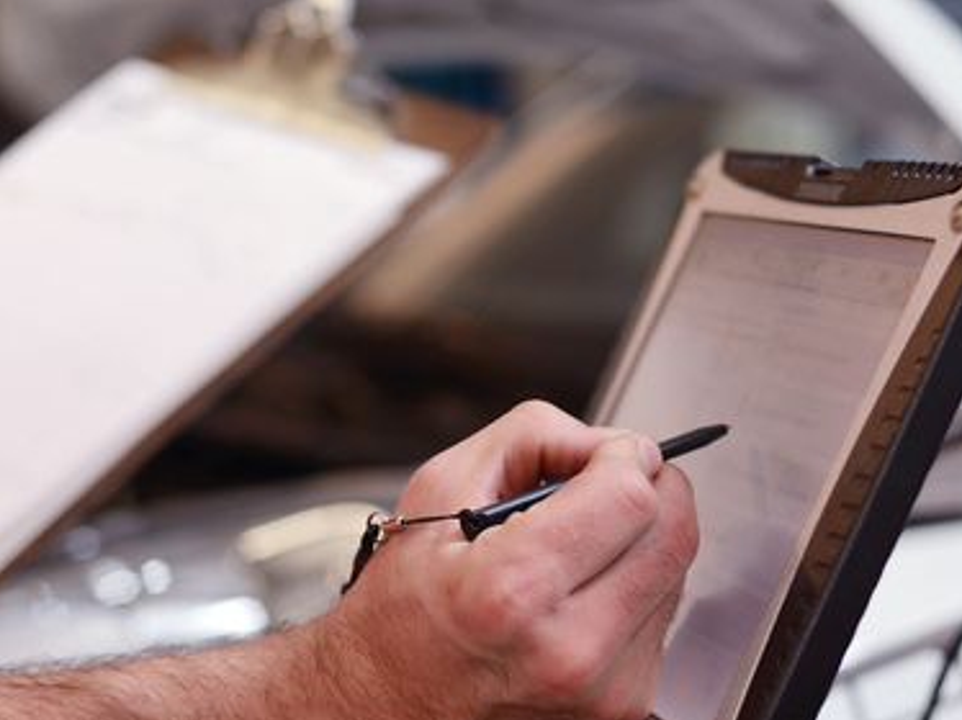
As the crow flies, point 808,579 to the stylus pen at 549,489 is 9.2 cm.
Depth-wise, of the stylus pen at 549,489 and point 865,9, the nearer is the stylus pen at 549,489.
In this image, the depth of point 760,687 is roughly 59.0 cm.
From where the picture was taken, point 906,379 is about 57.1 cm away.
